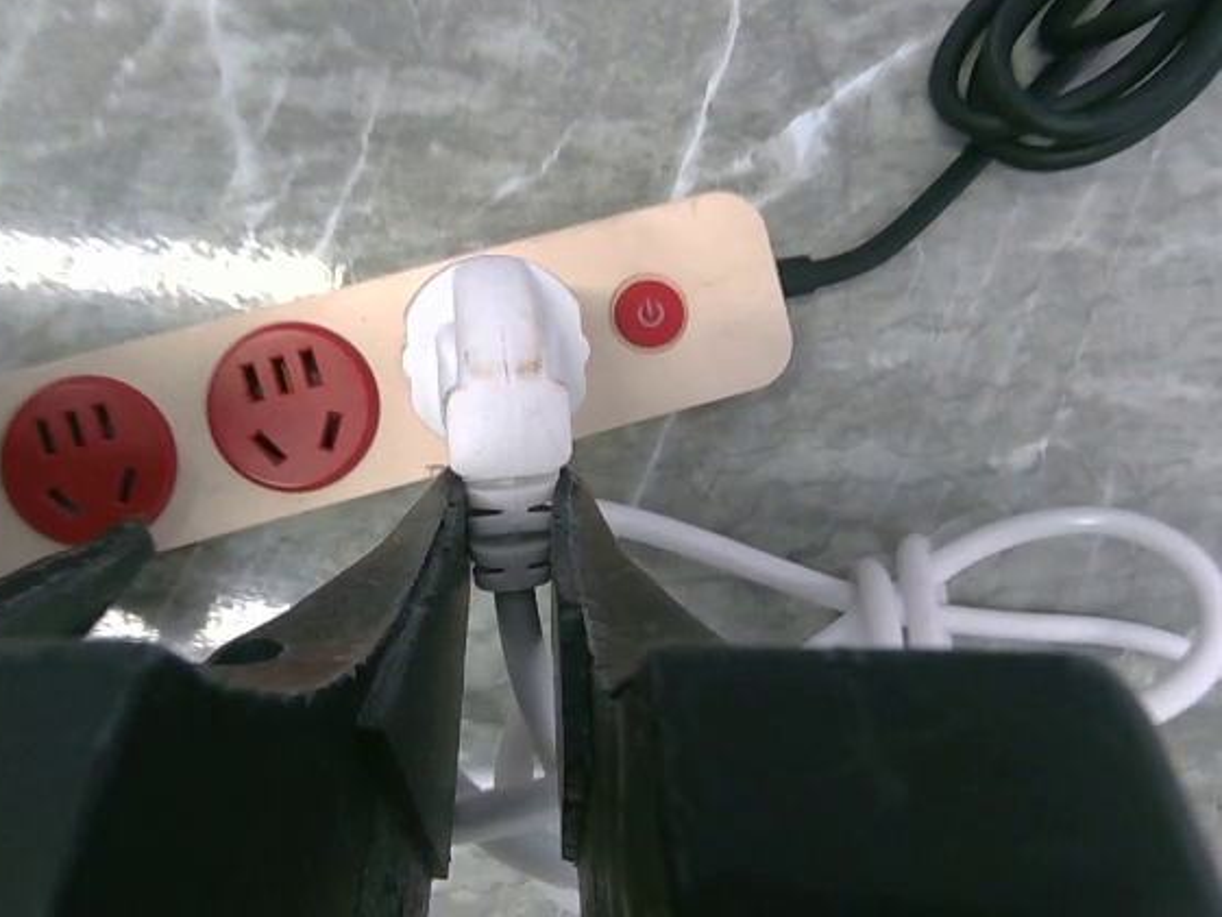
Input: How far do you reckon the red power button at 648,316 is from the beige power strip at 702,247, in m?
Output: 0.020 m.
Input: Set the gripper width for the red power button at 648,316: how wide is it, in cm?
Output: 1.6 cm.
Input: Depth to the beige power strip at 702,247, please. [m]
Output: 0.191 m.
